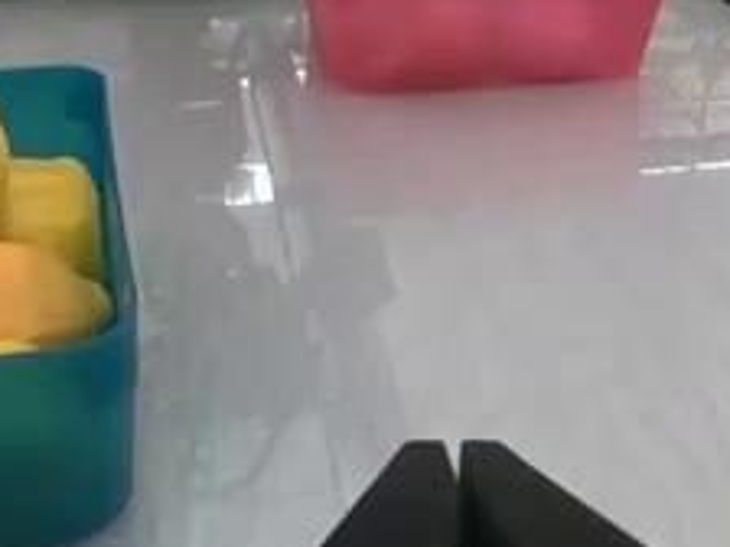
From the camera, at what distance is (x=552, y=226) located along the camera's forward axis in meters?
0.429

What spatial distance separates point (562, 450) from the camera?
0.310 meters

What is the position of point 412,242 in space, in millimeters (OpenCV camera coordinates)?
(19, -12, 416)

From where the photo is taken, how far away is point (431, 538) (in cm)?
8.2

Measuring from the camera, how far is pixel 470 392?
334 millimetres

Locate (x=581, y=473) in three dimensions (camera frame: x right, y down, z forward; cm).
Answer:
(6.2, 5.8, 30.2)

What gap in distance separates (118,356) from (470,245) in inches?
7.82

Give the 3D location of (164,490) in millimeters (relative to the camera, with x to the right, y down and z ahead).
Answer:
(-56, 61, 293)

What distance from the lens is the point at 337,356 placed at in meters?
0.348

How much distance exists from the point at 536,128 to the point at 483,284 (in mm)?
150

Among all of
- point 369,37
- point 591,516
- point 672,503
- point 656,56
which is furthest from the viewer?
point 656,56

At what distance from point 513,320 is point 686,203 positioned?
124 mm

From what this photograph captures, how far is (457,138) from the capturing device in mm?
501

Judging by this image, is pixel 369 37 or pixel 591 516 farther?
pixel 369 37

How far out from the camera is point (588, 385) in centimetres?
33.7

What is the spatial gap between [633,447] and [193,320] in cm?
15.3

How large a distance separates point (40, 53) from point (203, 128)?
0.146 m

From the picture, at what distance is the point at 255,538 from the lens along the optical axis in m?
0.277

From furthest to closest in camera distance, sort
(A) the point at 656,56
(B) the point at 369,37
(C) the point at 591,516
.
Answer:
(A) the point at 656,56
(B) the point at 369,37
(C) the point at 591,516

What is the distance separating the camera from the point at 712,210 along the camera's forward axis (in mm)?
443

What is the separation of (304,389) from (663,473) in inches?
4.39

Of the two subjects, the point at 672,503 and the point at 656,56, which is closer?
the point at 672,503
